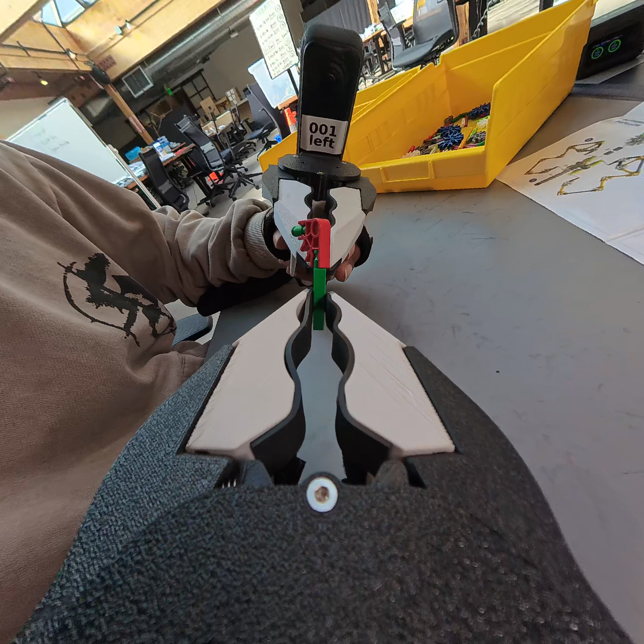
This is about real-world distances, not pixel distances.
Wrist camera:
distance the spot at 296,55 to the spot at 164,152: 2.866m
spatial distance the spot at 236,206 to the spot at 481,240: 0.285m
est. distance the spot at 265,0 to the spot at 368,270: 2.333m
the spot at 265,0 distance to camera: 1.634m
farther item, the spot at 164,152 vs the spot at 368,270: The spot at 164,152
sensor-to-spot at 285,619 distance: 0.038m
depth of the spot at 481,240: 0.270m
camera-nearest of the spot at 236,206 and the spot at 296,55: The spot at 236,206
